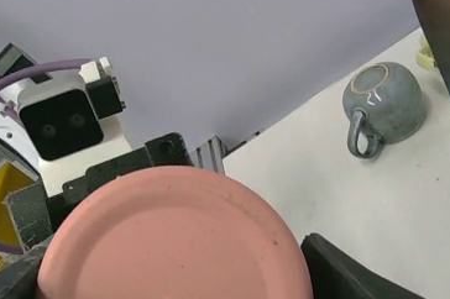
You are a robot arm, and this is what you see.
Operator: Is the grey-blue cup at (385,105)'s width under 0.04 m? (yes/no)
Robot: No.
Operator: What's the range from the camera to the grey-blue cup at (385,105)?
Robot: Around 60.0 cm.
